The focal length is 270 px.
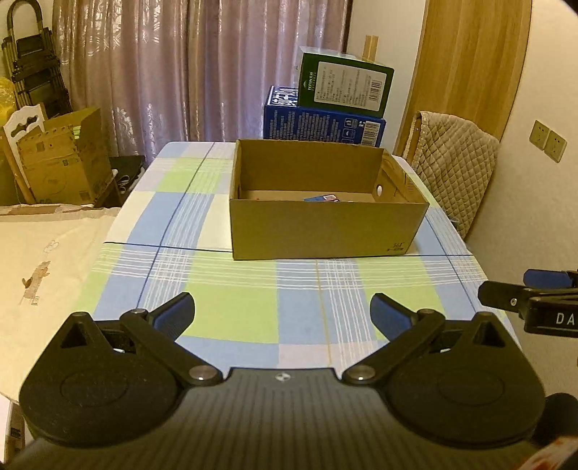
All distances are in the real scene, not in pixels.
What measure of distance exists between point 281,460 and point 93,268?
509mm

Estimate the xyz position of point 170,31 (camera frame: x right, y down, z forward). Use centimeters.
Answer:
(-63.7, -112.8, 113.1)

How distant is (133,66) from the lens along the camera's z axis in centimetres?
122.2

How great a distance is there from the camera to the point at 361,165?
59.3 centimetres

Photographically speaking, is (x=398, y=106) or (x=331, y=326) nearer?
(x=331, y=326)

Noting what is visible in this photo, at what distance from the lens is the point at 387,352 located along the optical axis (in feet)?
0.221

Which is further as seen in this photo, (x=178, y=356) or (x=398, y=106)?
(x=398, y=106)

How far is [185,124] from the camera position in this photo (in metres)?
1.510

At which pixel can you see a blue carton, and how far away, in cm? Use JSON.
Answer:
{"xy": [321, 124], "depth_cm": 57.3}

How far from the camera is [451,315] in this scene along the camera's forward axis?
1.293 feet

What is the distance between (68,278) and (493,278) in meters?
1.593

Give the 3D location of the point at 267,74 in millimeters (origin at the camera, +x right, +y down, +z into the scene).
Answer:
(-88, -884, 1355)

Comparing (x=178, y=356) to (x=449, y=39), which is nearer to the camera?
(x=178, y=356)

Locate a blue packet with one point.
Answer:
[321, 198]

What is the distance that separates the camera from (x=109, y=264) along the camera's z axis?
16.49 inches

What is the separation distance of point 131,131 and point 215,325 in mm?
1677

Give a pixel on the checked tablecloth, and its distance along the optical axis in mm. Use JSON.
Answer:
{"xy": [231, 289], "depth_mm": 416}

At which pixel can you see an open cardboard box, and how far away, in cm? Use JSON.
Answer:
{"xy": [325, 231], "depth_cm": 43.3}

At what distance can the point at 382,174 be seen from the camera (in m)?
0.589

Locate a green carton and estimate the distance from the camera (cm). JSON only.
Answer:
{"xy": [343, 88], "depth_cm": 51.6}

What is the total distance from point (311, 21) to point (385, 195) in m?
1.208

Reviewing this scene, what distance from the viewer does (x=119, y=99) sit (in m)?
1.341
